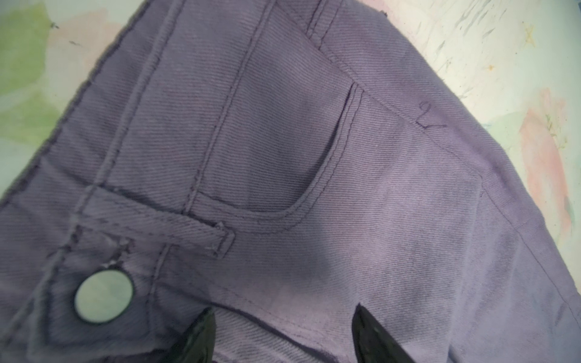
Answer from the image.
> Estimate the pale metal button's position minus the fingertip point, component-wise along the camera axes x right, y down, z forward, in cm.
(-7.0, -1.5, -0.8)
